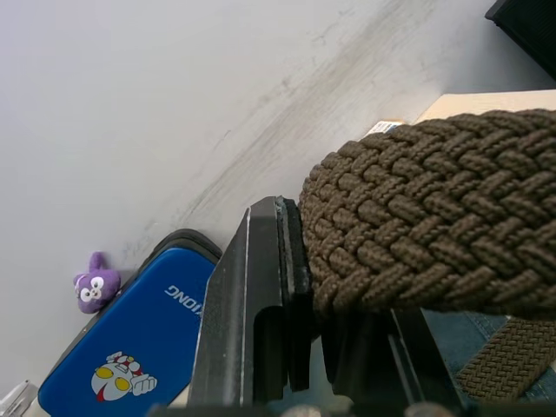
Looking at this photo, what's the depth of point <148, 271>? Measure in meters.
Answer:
0.567 m
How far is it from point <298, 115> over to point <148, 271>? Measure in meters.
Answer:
0.397 m
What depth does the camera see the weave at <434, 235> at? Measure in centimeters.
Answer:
5.7 cm
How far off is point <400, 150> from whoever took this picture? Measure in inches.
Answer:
2.5 in
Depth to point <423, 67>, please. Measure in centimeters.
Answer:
66.2 cm
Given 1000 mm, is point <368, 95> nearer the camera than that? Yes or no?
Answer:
yes
